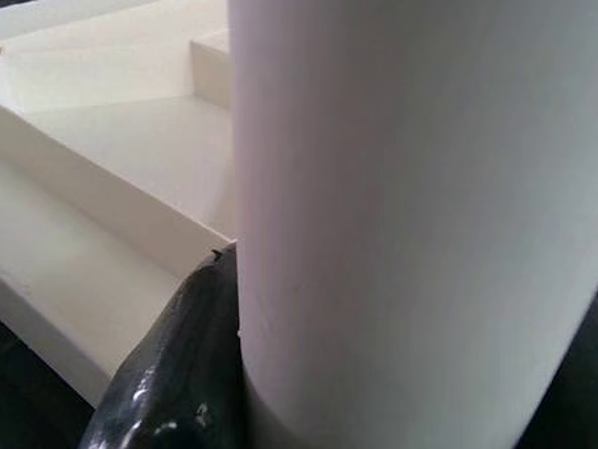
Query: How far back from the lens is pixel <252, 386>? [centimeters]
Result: around 6.3 cm
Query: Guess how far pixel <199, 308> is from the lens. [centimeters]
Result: around 6.7 cm
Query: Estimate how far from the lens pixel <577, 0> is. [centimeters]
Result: around 3.8 cm
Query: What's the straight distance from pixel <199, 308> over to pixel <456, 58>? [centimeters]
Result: around 4.3 cm
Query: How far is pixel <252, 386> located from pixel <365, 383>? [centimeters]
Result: around 1.6 cm
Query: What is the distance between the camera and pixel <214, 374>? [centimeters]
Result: around 6.1 cm
